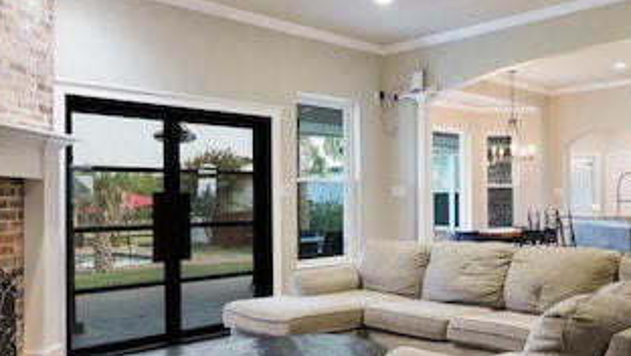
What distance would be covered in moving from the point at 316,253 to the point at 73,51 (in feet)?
9.55

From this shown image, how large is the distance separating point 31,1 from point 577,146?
7.67m

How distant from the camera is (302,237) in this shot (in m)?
6.48

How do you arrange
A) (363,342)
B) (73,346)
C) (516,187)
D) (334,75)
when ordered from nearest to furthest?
1. (363,342)
2. (73,346)
3. (334,75)
4. (516,187)

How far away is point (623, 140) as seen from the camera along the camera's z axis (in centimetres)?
887

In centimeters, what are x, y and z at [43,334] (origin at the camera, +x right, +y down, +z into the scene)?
(-175, 105, 442)

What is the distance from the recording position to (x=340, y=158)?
6.84m

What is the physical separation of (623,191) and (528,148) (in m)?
1.58

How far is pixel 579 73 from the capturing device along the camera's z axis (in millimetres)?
8113

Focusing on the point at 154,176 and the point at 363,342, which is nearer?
the point at 363,342

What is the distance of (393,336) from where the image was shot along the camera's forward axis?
3923mm

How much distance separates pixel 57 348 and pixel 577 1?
15.8 ft

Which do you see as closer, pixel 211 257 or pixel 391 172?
pixel 211 257

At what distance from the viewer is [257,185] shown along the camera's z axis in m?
6.11

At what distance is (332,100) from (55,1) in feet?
8.77

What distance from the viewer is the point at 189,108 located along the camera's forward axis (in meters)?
5.67

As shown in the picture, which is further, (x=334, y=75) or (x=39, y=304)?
(x=334, y=75)

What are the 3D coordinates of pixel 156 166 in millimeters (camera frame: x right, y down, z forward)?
(-1291, -81, 5560)

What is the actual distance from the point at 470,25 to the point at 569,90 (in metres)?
3.97

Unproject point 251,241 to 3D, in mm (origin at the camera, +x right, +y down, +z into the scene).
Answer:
(-571, 617, 6067)

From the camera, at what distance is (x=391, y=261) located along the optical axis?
459 centimetres

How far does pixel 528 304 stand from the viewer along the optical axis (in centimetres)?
359

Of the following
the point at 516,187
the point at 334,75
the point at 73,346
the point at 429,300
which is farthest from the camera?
the point at 516,187
